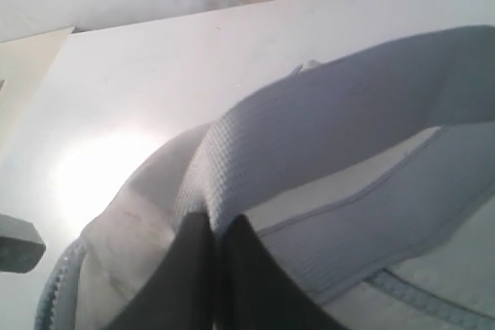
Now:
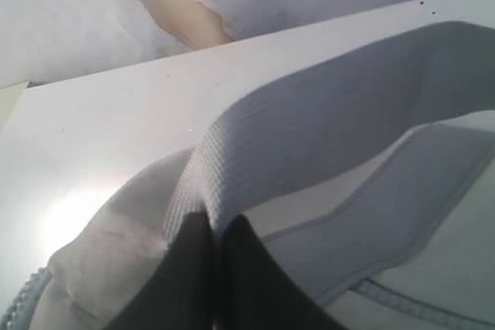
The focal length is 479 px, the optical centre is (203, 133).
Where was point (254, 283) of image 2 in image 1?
on the gripper
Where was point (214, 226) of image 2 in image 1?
on the gripper
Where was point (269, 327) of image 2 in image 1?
on the gripper
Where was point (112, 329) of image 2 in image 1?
on the gripper
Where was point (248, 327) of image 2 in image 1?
on the gripper
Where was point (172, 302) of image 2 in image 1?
on the gripper
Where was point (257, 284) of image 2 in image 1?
on the gripper
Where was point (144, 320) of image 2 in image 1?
on the gripper
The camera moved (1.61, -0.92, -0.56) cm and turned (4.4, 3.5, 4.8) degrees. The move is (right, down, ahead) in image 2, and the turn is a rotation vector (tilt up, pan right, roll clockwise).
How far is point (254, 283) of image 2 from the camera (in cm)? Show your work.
Match in image 1: it moves with the camera, so can't triangulate
Depth by eye ≈ 8.4 cm
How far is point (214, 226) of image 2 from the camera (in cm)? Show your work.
Match in image 1: it moves with the camera, so can't triangulate
Depth by eye ≈ 10.9 cm
